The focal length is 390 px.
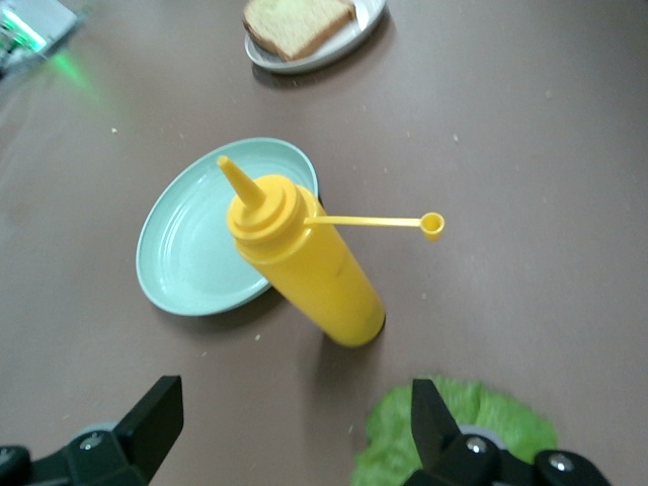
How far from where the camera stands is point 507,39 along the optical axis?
1.304ft

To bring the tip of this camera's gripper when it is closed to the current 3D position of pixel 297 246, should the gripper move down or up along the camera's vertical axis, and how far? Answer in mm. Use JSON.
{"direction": "up", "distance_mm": 59}

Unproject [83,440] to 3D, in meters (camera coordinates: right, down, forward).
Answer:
(-0.065, 0.052, 0.103)

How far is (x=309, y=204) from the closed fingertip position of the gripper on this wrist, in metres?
0.08

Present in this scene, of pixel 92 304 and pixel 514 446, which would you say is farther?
pixel 92 304

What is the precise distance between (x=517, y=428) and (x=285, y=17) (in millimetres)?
532

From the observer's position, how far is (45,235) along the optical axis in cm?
52.2

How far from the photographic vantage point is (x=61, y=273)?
46.5 centimetres

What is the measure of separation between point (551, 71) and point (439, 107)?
0.335 ft

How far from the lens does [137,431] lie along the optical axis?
114mm

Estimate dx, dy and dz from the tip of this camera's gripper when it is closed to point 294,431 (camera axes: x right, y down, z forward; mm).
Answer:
(-12, 73, 112)

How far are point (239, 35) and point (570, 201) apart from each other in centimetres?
54.0

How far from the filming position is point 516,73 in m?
0.37

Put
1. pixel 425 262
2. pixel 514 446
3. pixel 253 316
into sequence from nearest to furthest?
pixel 514 446, pixel 425 262, pixel 253 316

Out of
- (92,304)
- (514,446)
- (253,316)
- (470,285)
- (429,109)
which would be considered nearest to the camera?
(514,446)

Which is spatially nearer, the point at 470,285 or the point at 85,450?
the point at 85,450

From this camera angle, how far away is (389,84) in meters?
0.43

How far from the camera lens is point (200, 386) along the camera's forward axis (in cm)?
32.1

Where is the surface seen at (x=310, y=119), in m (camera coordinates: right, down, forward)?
(-0.019, -0.142, 0.445)

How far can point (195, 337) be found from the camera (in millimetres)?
347

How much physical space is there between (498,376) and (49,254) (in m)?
0.53

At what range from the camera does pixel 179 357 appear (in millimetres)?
343

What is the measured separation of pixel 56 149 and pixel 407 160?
593 mm

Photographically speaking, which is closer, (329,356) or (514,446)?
(514,446)

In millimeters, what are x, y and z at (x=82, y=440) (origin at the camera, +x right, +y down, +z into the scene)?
(-65, 53, 104)

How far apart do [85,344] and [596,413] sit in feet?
1.42

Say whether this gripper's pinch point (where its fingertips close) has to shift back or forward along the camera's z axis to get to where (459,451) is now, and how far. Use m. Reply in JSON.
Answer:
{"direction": "back", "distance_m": 0.062}
